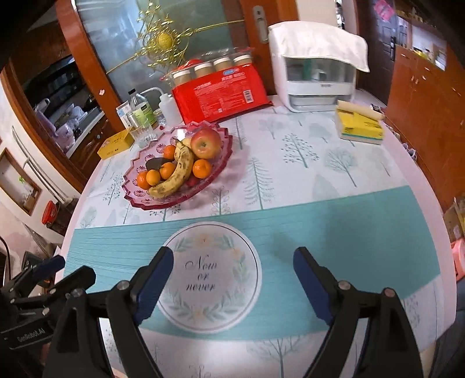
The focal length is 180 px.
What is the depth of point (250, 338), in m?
0.205
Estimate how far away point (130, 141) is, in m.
0.602
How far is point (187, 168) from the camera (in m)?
0.348
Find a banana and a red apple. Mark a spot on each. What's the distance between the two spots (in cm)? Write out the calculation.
Banana: at (181, 174), depth ≈ 34.5 cm
Red apple: at (205, 142), depth ≈ 35.1 cm
Difference in the image plane ≈ 8.2 cm
Depth difference = 35.1 - 34.5 = 0.6 cm
Total distance = sqrt(difference in the image plane^2 + depth difference^2) = sqrt(8.2^2 + 0.6^2) = 8.2 cm
